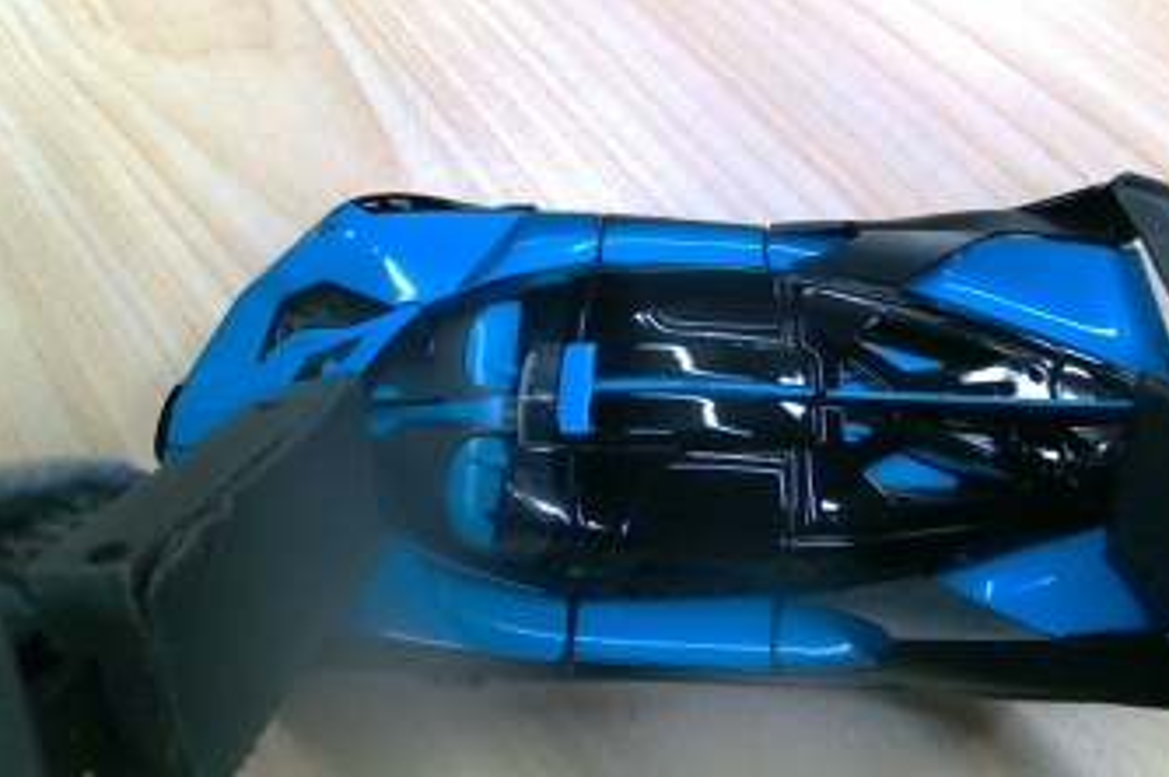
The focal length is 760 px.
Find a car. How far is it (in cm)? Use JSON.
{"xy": [750, 439], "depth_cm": 9.1}
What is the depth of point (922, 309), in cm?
8.7
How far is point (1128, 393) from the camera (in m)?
0.082
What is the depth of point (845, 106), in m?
0.153
